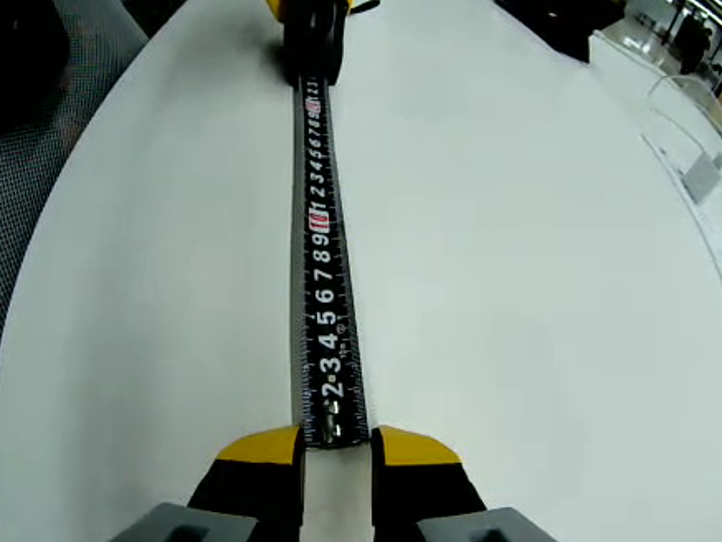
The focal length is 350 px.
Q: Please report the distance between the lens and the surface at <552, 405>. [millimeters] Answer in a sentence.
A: It's 148 mm away.
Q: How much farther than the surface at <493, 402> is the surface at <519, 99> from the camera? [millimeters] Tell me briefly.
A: Roughly 127 mm farther from the camera.
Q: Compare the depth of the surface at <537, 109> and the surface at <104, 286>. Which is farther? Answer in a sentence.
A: I'd go with the surface at <537, 109>.
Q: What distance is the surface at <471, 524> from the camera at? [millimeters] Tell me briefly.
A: Close to 53 mm.
